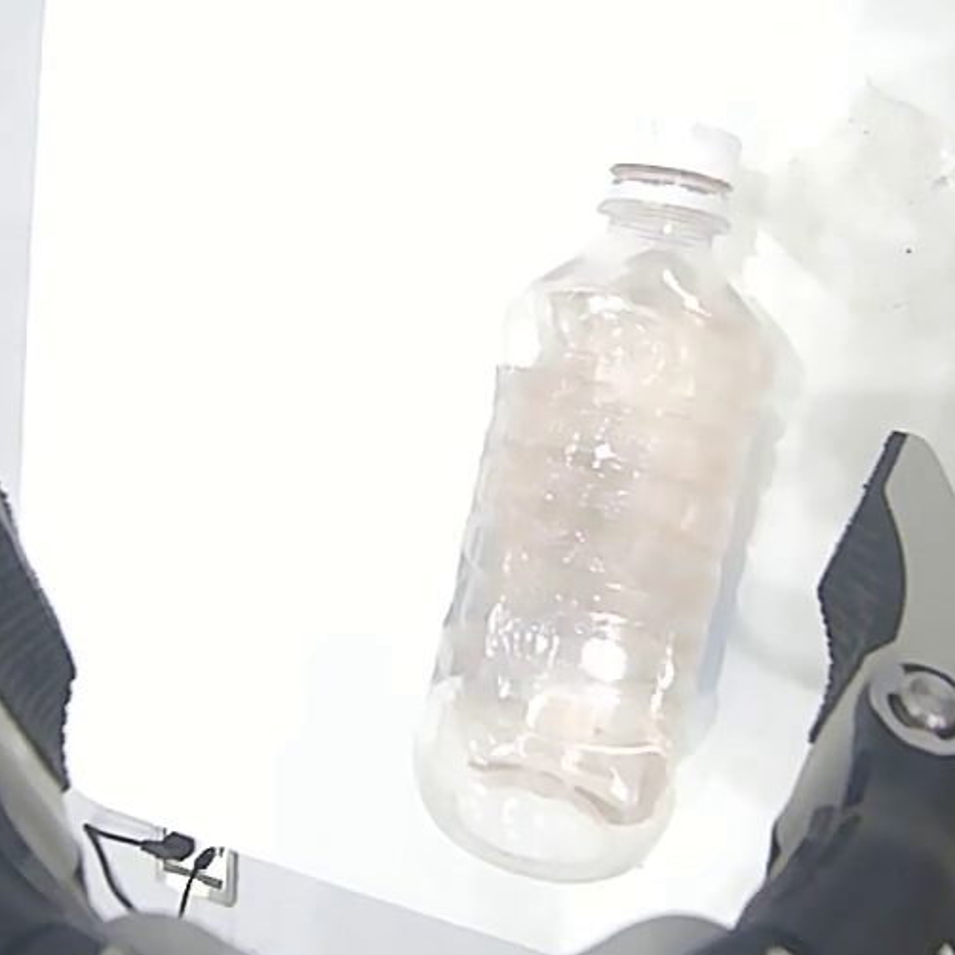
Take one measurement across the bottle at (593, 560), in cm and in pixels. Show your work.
Real size ≈ 18.2 cm
Edge pixels: (527, 874), (686, 128)
Size in pixels = √((686 - 527)² + (874 - 128)²) = 763 px
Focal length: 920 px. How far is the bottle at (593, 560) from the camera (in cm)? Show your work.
Depth = focal length × real size / size in pixels = 920 × 18.2 / 763 = 21.9 cm
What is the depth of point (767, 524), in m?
0.248
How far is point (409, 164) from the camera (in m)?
0.280
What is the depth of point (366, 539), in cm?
29.2
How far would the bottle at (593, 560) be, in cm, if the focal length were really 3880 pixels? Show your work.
Depth = focal length × real size / size in pixels = 3880 × 18.2 / 763 = 92.6 cm
